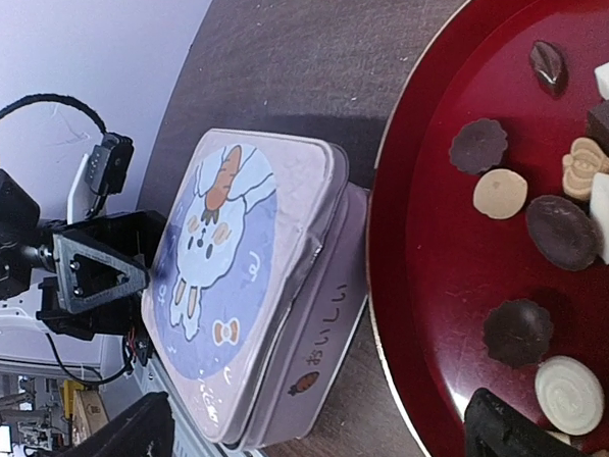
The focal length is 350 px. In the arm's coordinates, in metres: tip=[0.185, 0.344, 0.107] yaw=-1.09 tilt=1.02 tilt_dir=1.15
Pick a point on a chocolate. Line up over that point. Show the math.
Chocolate: at (563, 232)
Going straight down, the gripper lands at: (450, 378)
Offset right in the image: about 0.068 m
Offset up in the image: about 0.056 m
Image right, in the arm's axes = (cos(yaw), sin(yaw)) = (cos(-1.09), sin(-1.09)) = (0.462, -0.887)
Image up, in the arm's axes = (-sin(yaw), cos(yaw)) = (0.887, 0.462)
Move = offset right * image right + offset up * image up = 0.068 * (0.462, -0.887) + 0.056 * (0.887, 0.462) = (0.081, -0.034) m
Target = tip + move = (0.185, 0.344) + (0.081, -0.034) = (0.266, 0.310) m
Length of the move = sqrt(0.081^2 + (-0.034)^2) = 0.088 m
Lined up already (within 0.02 m)? 0.088 >= 0.02, so no
